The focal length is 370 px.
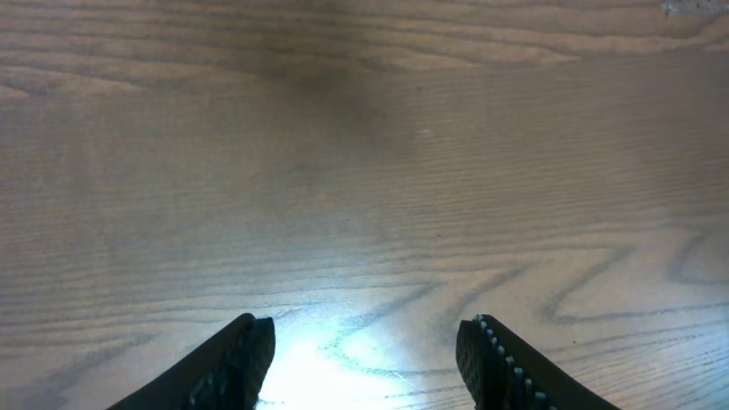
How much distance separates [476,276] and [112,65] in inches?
12.88

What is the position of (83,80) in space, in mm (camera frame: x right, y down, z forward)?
(-205, -91, 265)

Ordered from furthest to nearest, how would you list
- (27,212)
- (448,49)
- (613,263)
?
(613,263) → (448,49) → (27,212)

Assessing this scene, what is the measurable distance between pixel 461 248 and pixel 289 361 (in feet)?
0.543

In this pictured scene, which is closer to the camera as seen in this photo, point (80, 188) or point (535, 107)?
point (80, 188)

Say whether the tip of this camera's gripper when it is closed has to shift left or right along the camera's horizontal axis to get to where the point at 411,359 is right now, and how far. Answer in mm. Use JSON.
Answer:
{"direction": "right", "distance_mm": 37}

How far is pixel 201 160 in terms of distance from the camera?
278 mm

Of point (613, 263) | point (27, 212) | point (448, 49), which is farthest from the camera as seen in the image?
point (613, 263)

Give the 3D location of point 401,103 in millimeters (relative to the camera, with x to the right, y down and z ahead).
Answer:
(28, -85, 307)

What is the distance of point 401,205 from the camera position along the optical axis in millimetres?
305

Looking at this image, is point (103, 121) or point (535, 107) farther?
point (535, 107)

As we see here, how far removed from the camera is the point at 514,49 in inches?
12.90

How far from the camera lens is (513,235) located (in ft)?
1.057

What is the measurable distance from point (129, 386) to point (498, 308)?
0.960 ft

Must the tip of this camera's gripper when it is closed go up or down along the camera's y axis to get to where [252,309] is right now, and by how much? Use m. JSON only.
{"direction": "down", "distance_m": 0.045}

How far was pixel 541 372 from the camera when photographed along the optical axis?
66 millimetres

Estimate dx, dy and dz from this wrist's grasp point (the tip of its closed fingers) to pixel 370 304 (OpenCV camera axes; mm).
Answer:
(3, 46, 203)

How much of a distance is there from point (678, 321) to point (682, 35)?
0.279 m

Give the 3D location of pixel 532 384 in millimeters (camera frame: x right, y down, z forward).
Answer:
(28, 31, 63)

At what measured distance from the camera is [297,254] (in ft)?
0.947

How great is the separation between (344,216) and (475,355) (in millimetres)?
212

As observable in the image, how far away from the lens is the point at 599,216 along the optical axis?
33.8cm

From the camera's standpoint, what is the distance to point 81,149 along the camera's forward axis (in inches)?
10.35

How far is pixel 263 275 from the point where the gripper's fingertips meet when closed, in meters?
0.205

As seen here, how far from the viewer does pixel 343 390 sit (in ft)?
0.958

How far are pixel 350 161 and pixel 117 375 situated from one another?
0.231 meters

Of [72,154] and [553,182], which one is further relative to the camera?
[553,182]
